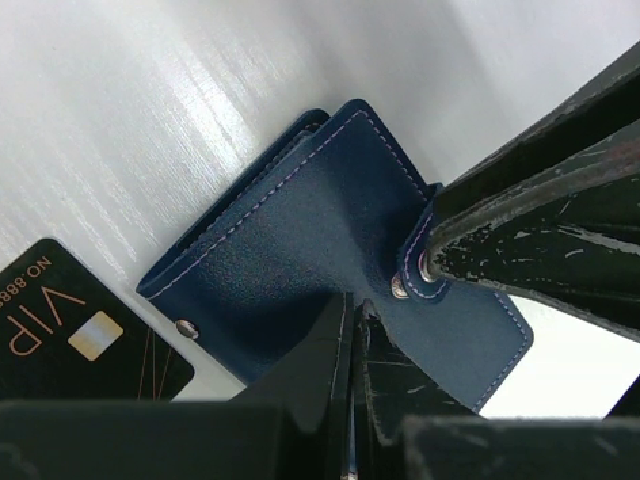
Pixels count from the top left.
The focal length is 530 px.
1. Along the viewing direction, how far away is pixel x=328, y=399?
Approx. 7.9 cm.
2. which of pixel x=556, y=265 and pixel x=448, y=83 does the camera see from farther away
Pixel x=448, y=83.
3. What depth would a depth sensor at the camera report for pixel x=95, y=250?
Approx. 13.6 cm.
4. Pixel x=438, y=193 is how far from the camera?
Approx. 14.9 cm.
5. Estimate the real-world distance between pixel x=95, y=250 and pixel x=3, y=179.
Approx. 2.6 cm.
